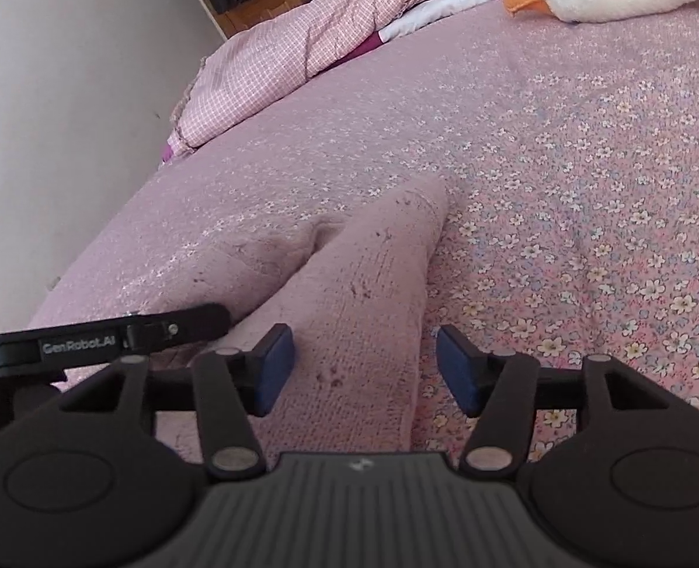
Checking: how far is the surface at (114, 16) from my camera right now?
204.0 cm
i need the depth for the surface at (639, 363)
14.4 cm
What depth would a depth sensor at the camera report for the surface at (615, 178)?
21.7 cm
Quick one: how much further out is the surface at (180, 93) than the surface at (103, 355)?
232.7 cm
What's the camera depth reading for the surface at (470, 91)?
41.9 cm
